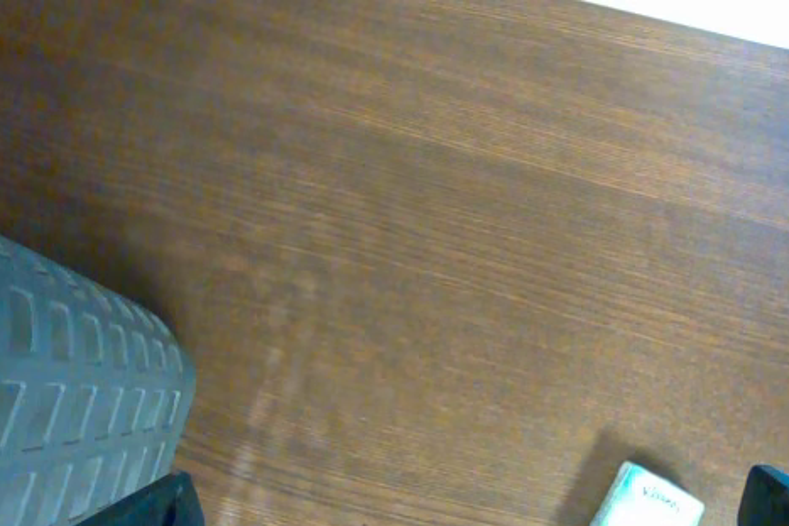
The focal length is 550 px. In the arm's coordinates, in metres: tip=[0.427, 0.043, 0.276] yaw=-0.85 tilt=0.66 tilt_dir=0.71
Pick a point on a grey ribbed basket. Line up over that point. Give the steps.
Grey ribbed basket: at (65, 372)
Where the gripper would land: (468, 439)
Error right in the image ≈ -0.166 m
Error up in the image ≈ 0.030 m
Image right, in the arm's axes = (cos(yaw), sin(yaw)) = (cos(-0.85), sin(-0.85)) = (0.660, -0.751)
Image up, in the arm's axes = (-sin(yaw), cos(yaw)) = (0.751, 0.660)
Move = error right × image right + error up × image up = -0.166 × (0.660, -0.751) + 0.030 × (0.751, 0.660) = (-0.087, 0.144) m
New position = tip + move = (0.427, 0.043) + (-0.087, 0.144) = (0.340, 0.187) m
Length of the move = √((-0.087)² + 0.144²) = 0.168 m
Lined up already (within 0.02 m)? 0.168 ≥ 0.02, so no
